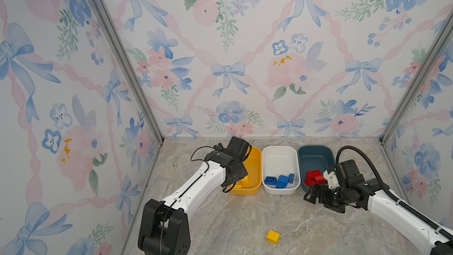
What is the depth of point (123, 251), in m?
0.912
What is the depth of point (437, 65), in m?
0.907
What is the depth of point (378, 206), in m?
0.572
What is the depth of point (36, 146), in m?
0.554
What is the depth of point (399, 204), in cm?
54.1
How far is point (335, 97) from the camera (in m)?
1.084
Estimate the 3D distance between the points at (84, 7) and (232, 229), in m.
0.890
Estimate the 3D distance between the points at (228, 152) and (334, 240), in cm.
53.4
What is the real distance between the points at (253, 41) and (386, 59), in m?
0.539
